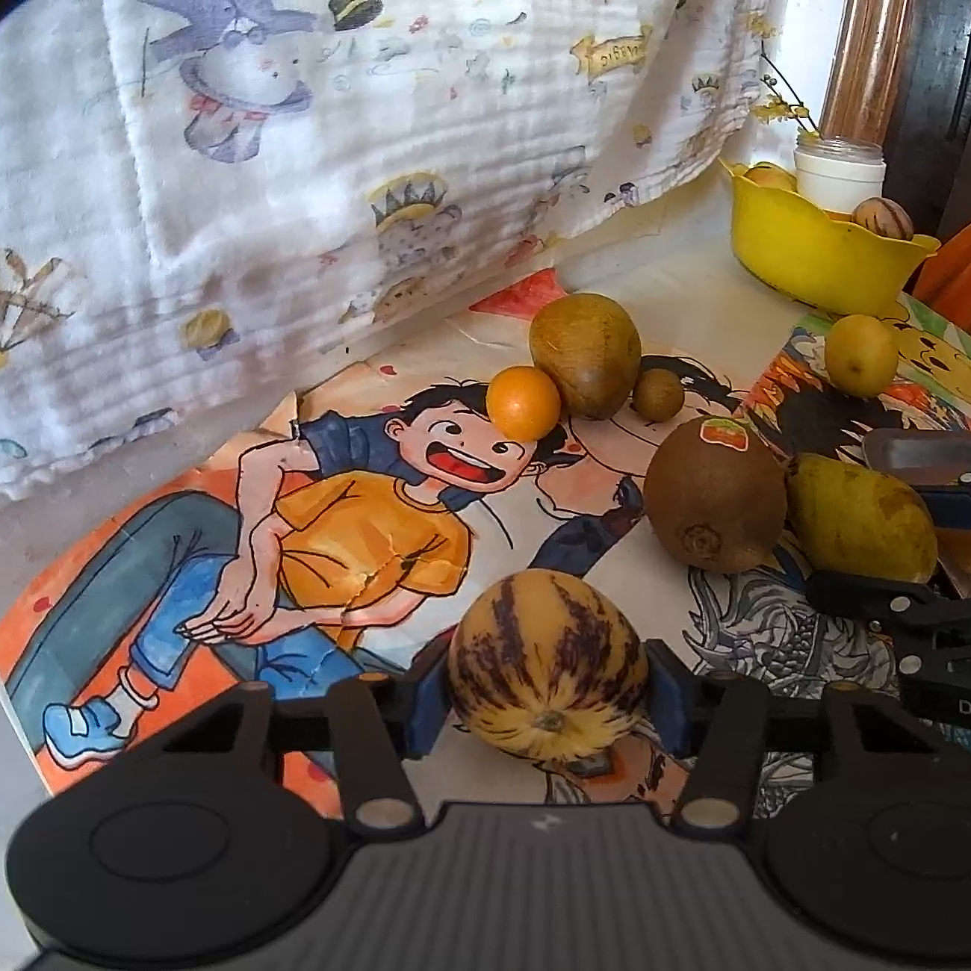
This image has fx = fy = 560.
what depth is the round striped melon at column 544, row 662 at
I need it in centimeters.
12.1 centimeters
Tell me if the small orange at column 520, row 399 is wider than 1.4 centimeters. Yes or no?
yes
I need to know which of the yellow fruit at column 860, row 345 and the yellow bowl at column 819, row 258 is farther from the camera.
the yellow bowl
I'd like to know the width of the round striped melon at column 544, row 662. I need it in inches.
1.9 inches
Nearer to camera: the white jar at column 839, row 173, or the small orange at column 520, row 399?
the small orange
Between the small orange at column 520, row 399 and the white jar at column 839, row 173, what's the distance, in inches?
13.8 inches
